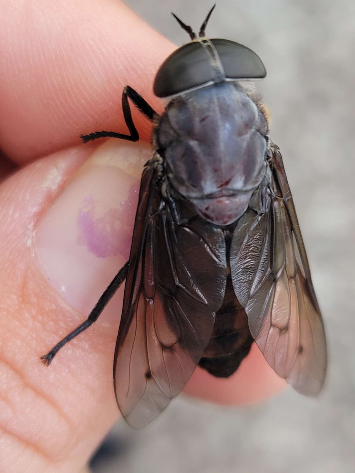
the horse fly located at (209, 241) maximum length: 2.6 centimeters
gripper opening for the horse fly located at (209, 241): 1.2 centimeters
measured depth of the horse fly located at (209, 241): 4.9 centimeters
